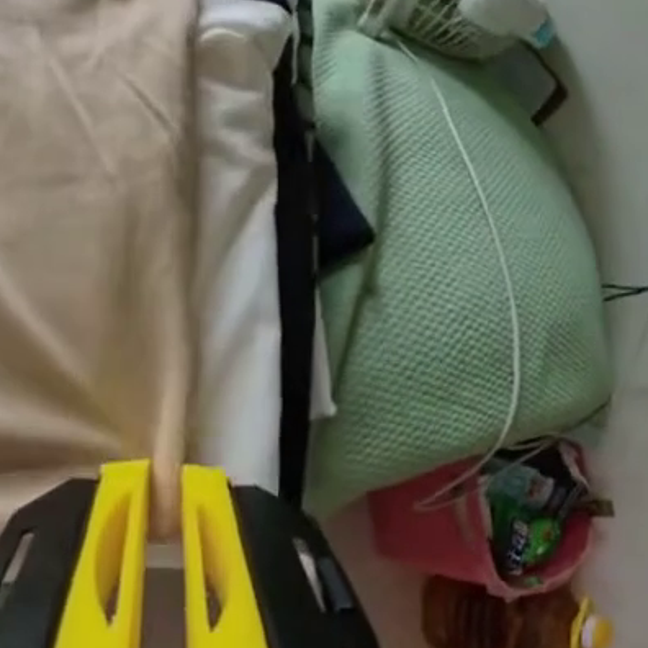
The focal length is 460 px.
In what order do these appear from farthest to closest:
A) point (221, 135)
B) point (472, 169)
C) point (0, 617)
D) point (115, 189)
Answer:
1. point (472, 169)
2. point (221, 135)
3. point (115, 189)
4. point (0, 617)

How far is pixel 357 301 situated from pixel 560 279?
22.2 cm

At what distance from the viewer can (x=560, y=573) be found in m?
0.526

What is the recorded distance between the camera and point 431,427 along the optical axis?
0.305 m

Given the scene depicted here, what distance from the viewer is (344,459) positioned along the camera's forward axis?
269 mm

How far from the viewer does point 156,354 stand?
0.160 metres

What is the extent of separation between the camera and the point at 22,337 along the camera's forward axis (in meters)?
0.134

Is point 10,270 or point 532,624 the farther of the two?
point 532,624

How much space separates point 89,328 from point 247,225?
0.258 ft

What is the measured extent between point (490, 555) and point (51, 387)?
51.1 cm

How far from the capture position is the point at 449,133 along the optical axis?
0.397m

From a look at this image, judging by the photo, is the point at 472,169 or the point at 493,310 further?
the point at 472,169

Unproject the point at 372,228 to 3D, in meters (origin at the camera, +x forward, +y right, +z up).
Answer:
(0.312, 0.033, 0.063)

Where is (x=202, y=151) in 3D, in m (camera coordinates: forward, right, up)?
(0.188, -0.046, 0.074)

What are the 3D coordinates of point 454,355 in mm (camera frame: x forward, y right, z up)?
(316, 88, -18)

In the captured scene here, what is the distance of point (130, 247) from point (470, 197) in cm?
28.9

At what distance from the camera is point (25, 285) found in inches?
5.38

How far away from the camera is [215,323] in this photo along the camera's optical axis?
176 mm

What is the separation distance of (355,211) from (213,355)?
0.486ft

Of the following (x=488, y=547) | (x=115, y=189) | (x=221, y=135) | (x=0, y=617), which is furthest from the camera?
(x=488, y=547)

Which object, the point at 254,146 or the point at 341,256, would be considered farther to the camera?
the point at 341,256

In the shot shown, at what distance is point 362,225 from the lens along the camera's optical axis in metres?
0.281
